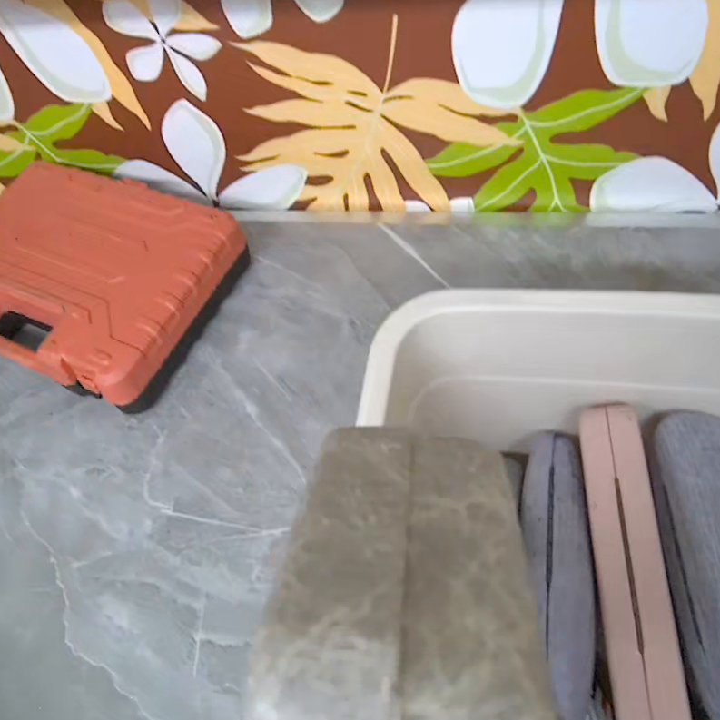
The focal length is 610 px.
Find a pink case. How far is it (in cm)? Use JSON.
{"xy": [645, 663], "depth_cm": 26.3}
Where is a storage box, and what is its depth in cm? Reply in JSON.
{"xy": [487, 364], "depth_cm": 33.3}
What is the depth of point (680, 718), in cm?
25.0
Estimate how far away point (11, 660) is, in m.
0.427
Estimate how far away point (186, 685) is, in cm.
40.2
